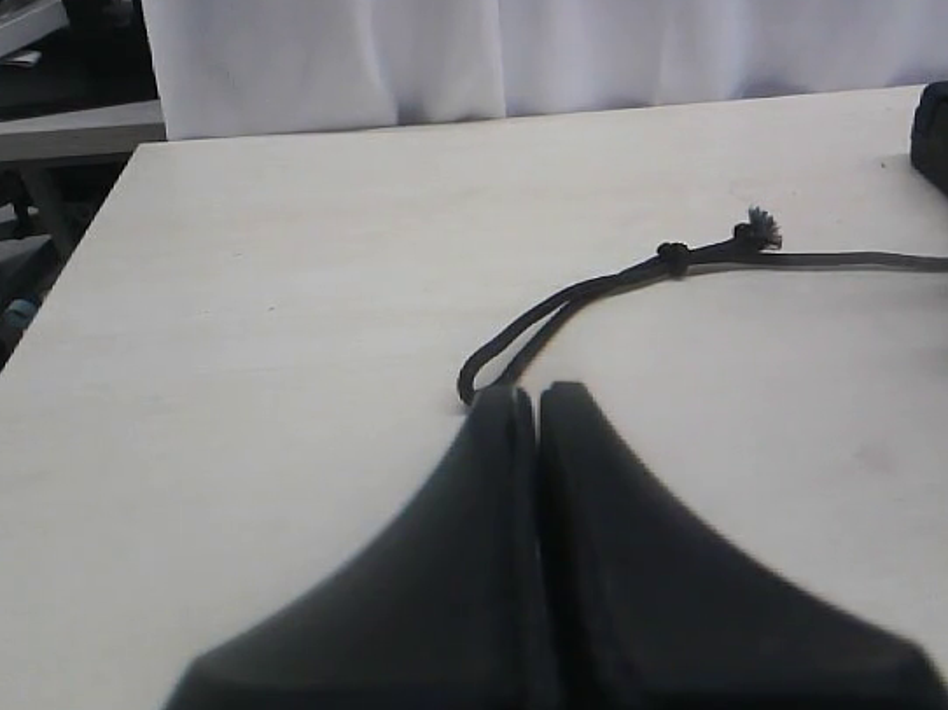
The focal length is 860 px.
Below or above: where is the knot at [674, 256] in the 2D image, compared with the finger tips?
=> above
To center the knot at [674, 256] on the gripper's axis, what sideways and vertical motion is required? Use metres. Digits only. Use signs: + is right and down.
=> (0.081, 0.100)
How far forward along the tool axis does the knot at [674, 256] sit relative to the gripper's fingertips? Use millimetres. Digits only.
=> 358
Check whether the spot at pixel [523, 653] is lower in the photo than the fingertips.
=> yes
